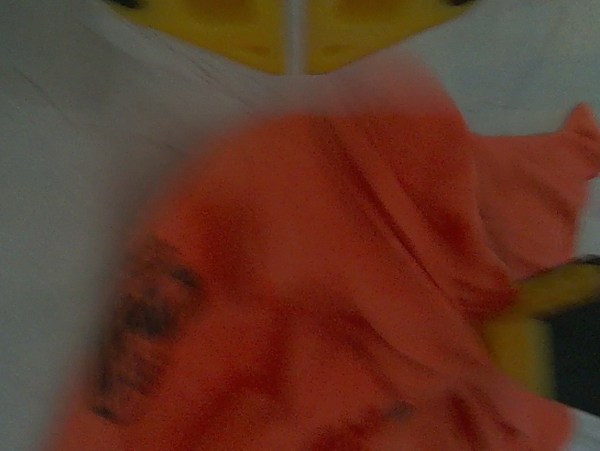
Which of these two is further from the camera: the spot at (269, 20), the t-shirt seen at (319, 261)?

the t-shirt seen at (319, 261)

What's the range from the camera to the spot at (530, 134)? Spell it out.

twelve inches

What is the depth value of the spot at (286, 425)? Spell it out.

seven inches

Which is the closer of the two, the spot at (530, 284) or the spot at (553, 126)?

the spot at (530, 284)

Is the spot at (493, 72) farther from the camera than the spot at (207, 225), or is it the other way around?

the spot at (493, 72)

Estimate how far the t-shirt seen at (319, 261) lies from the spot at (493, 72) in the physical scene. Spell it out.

eight inches

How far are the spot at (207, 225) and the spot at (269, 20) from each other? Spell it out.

four inches

